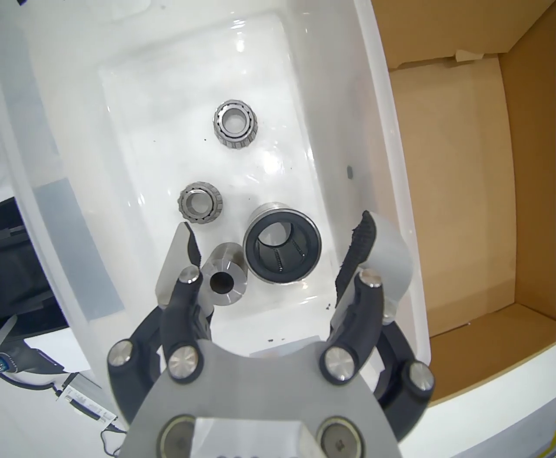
The distance from the camera to the point at 411,407 is 60 millimeters.
Measured from the camera, the point at 255,78 is 178 millimeters away.
Along the camera's viewing axis, the point at 185,151 is 184 millimeters out.
